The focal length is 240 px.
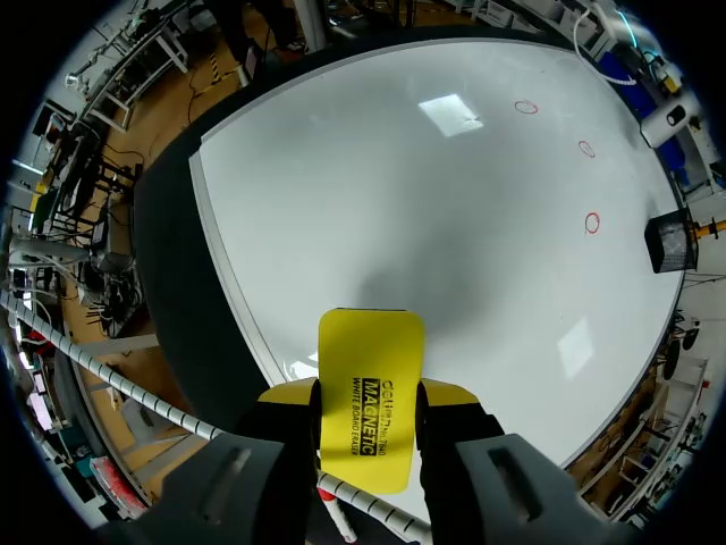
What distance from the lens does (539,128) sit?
7.21 inches

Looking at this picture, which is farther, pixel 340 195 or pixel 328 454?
pixel 340 195

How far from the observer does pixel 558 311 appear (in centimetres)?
17.0

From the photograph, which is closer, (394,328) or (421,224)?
(394,328)

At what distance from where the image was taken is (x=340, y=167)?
0.189 metres

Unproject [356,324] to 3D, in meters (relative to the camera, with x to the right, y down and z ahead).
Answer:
(-0.005, 0.019, 0.099)

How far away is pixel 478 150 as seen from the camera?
0.184 meters

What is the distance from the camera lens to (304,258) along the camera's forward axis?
0.184 metres

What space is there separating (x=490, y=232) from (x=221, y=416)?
30.7 centimetres

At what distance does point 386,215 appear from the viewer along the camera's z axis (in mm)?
184

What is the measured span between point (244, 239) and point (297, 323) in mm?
88

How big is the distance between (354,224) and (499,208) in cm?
12.6

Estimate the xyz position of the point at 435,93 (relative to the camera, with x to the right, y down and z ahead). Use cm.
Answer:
(7.0, -19.6, 19.1)

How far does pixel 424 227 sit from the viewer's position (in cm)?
18.1

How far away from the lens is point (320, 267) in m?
0.183

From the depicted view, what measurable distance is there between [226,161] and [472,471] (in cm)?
29.0

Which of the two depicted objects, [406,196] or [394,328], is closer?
[394,328]

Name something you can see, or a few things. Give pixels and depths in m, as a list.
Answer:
- eraser (371, 397): 0.094 m
